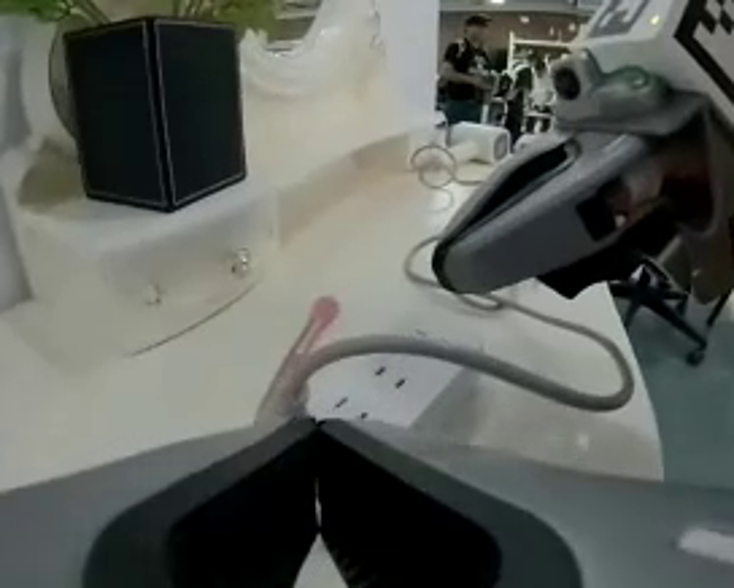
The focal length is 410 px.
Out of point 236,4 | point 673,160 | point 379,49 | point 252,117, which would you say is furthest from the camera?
point 379,49

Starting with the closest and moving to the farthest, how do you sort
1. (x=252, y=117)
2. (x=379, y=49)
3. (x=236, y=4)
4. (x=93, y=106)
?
(x=93, y=106)
(x=236, y=4)
(x=252, y=117)
(x=379, y=49)

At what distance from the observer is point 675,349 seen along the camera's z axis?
5.170 ft

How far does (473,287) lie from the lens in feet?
0.616

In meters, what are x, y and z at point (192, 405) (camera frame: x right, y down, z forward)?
(-0.102, 0.070, 0.230)

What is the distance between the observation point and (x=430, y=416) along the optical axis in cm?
21.6

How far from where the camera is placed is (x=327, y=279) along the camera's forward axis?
37.1cm

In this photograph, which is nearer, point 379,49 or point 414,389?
point 414,389

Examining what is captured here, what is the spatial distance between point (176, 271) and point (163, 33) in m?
0.153

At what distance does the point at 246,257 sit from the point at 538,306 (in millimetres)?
244

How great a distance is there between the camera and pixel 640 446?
0.223m

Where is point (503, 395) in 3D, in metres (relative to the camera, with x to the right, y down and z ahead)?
(0.084, 0.063, 0.250)

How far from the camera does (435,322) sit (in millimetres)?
315

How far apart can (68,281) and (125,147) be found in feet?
0.346

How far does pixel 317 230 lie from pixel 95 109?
11.03 inches

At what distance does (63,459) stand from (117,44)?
24.5 cm

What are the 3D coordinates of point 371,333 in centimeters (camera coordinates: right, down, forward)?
(0.3, 2.9, 30.1)

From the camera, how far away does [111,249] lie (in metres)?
0.209

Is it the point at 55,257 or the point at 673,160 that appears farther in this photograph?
the point at 55,257

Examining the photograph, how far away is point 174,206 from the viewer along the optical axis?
0.237 m

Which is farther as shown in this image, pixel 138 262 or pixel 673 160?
pixel 138 262

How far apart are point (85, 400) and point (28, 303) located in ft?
0.517

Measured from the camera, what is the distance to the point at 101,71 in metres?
0.199
